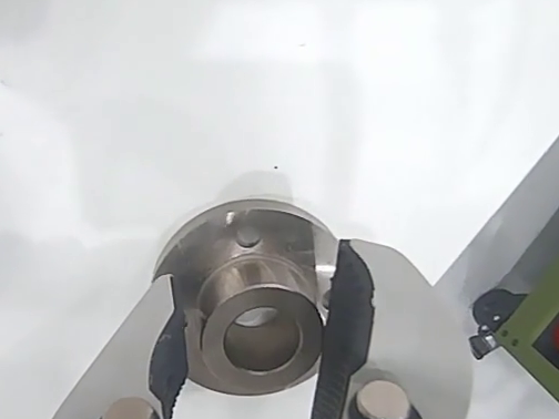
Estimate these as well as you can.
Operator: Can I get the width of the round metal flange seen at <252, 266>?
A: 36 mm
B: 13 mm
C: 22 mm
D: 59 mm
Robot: A
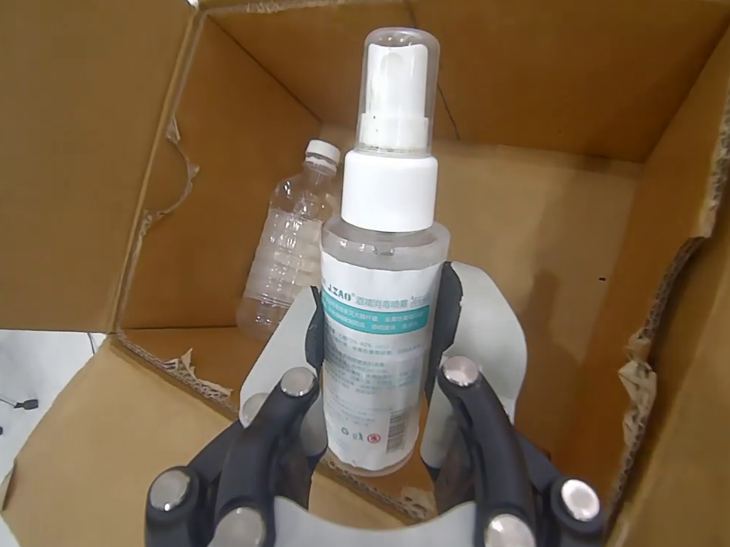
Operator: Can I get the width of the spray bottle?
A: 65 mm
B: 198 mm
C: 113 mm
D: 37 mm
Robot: D
